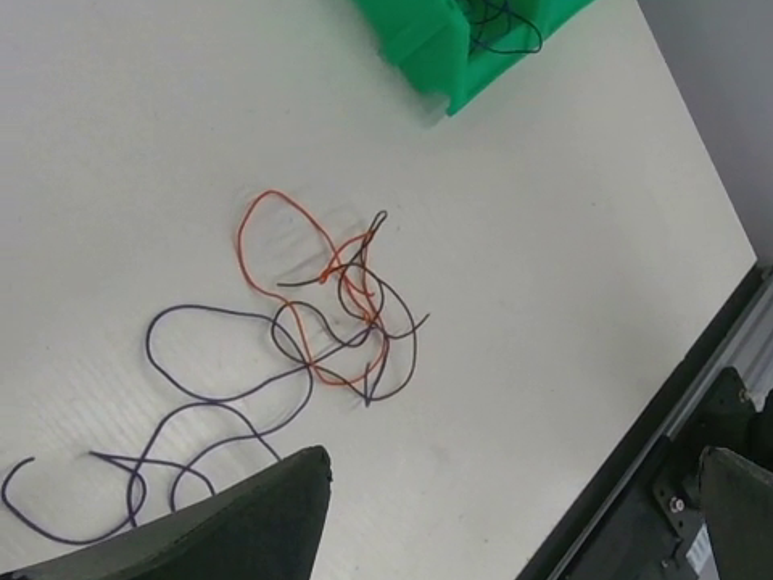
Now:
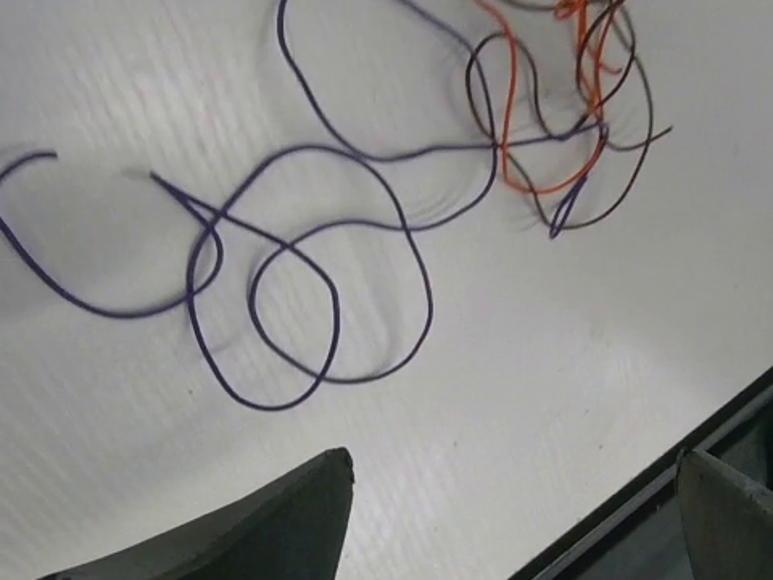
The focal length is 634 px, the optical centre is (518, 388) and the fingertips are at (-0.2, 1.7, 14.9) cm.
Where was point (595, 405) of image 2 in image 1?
[466, 510]
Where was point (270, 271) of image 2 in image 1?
[179, 486]
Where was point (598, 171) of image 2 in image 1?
[392, 355]
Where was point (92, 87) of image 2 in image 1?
[49, 418]
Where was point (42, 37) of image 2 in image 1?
[19, 403]
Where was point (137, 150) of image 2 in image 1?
[82, 442]
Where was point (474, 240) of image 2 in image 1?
[317, 426]
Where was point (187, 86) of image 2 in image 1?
[103, 399]
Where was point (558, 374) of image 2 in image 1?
[422, 496]
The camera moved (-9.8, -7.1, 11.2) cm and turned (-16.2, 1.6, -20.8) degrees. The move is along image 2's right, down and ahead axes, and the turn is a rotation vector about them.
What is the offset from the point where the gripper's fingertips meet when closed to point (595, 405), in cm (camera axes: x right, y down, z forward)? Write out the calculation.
Match in image 1: (466, 510)
Lens distortion: small
With the camera's turn undone = (466, 510) rotated by (16.2, -1.6, 20.8) degrees = (441, 304)
Shift in x = 441 − 595 = -154 px
Pixels from centre = 441 − 518 = -77 px
Depth = (focal length × move right − pixels from centre × move ahead) / shift = (634 × (-9.8) − (-77) × 11.2) / (-154) = (-6213.2 − (-862.4)) / (-154) = -5350.8 / (-154) = 34.7 cm
Right of the camera = (x − centre x) × depth / focal length = (595 − 518) × 34.7 / 634 = 4.2 cm
Down from the camera = (y − centre y) × depth / focal length = (405 − 388) × 34.7 / 634 = 0.9 cm
Offset = (right, down, depth) − fingertips = (4.2, 0.9, 34.7) − (-0.2, 1.7, 14.9) = (4.4, -0.8, 19.8) cm
Would the fingertips close on that exact spot? no
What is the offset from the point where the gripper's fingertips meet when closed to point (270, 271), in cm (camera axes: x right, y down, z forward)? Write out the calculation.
Match in image 1: (179, 486)
Lens distortion: small
With the camera's turn undone = (179, 486) rotated by (16.2, -1.6, 20.8) degrees = (167, 174)
Shift in x = 167 − 270 = -103 px
Pixels from centre = 167 − 518 = -351 px
Depth = (focal length × move right − pixels from centre × move ahead) / shift = (634 × (-9.8) − (-351) × 11.2) / (-103) = (-6213.2 − (-3931.2)) / (-103) = -2282 / (-103) = 22.2 cm
Right of the camera = (x − centre x) × depth / focal length = (270 − 518) × 22.2 / 634 = -8.7 cm
Down from the camera = (y − centre y) × depth / focal length = (271 − 388) × 22.2 / 634 = -4.1 cm
Offset = (right, down, depth) − fingertips = (-8.7, -4.1, 22.2) − (-0.2, 1.7, 14.9) = (-8.5, -5.8, 7.3) cm
Would the fingertips close on that exact spot? no
